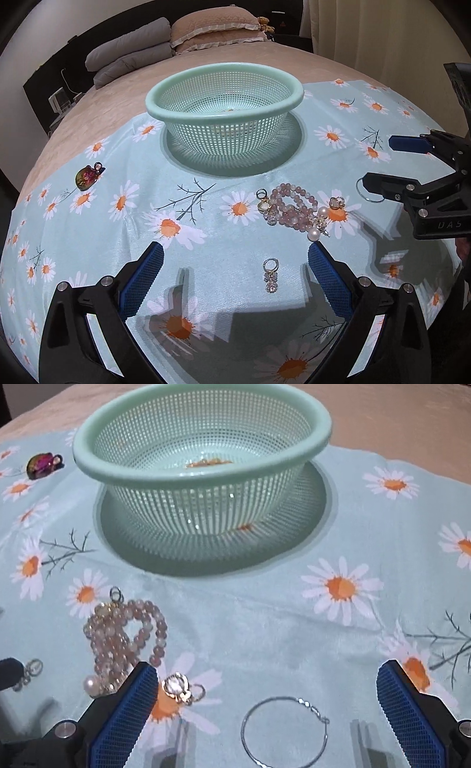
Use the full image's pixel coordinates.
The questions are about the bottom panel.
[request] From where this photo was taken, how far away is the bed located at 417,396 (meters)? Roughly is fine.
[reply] 0.53 meters
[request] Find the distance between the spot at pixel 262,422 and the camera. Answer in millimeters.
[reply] 300 millimeters
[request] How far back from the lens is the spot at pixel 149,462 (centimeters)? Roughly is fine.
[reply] 31 centimeters
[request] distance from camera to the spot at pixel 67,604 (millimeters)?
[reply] 202 millimeters
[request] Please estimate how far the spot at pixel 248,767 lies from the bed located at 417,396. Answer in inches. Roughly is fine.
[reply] 29 inches
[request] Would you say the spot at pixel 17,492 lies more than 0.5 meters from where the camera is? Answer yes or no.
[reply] No
